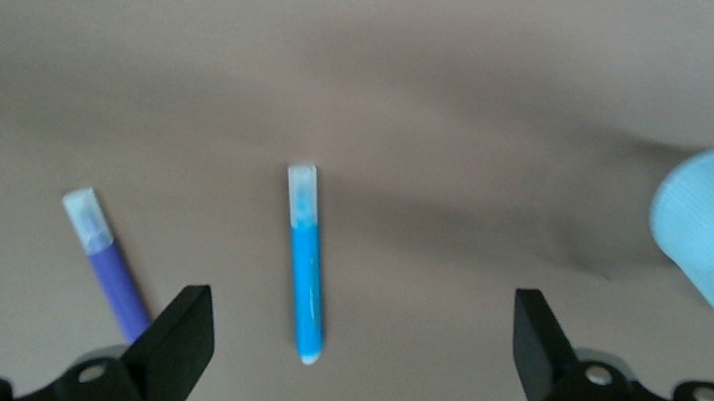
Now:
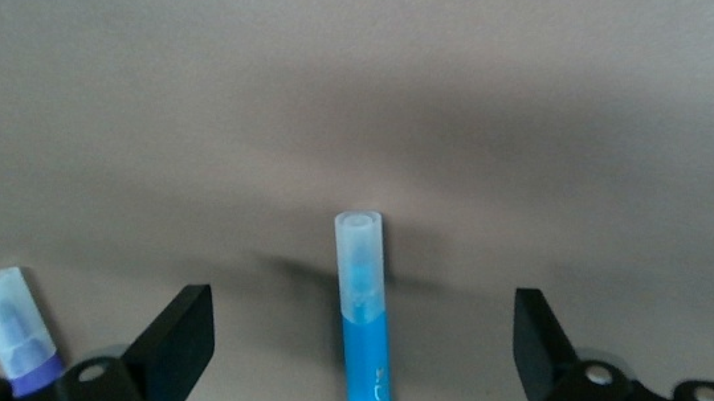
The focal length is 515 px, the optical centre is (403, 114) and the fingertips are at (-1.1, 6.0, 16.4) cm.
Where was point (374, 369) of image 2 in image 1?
[309, 259]
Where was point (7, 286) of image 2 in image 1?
[85, 200]
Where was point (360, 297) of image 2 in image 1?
[302, 214]
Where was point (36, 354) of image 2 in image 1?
[102, 241]
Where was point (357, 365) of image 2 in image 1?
[299, 256]
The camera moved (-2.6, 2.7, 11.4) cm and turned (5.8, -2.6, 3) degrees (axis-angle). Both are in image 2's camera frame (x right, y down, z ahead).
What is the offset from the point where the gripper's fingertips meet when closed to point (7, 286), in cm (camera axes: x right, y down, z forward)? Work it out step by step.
Same point in image 1: (85, 200)
Lens distortion: small
With the camera's turn undone = (85, 200) rotated by (-5.8, 2.6, -3) degrees = (116, 268)
Parallax in x = 116 − 7 = 109 px
Pixels from centre = 116 − 403 = -287 px
Depth = (focal length × move right − pixels from centre × move ahead) / parallax = (515 × (-2.6) − (-287) × 11.4) / 109 = (-1339 − (-3271.8)) / 109 = 1932.8 / 109 = 17.7 cm
Right of the camera ≈ -13.8 cm
Down from the camera ≈ 6.0 cm
Offset = (right, down, depth) − fingertips = (-13.8, 6.0, 17.7) − (-1.1, 6.0, 16.4) = (-12.7, 0.0, 1.3) cm
If I closed now, would that point be between the fingertips? no
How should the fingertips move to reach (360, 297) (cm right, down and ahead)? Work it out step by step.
Same point in image 1: (302, 214)
Lens distortion: small
With the camera's turn undone = (302, 214) rotated by (-5.8, 2.6, -3) degrees = (331, 273)
Parallax in x = 331 − 360 = -29 px
Pixels from centre = 331 − 403 = -72 px
Depth = (focal length × move right − pixels from centre × move ahead) / parallax = (515 × (-2.6) − (-72) × 11.4) / (-29) = (-1339 − (-820.8)) / (-29) = -518.2 / (-29) = 17.9 cm
Right of the camera = (x − centre x) × depth / focal length = (360 − 403) × 17.9 / 515 = -1.5 cm
Down from the camera = (y − centre y) × depth / focal length = (297 − 114) × 17.9 / 515 = 6.4 cm
Offset = (right, down, depth) − fingertips = (-1.5, 6.4, 17.9) − (-1.1, 6.0, 16.4) = (-0.4, 0.4, 1.5) cm
If I closed now, would that point be between the fingertips? maybe
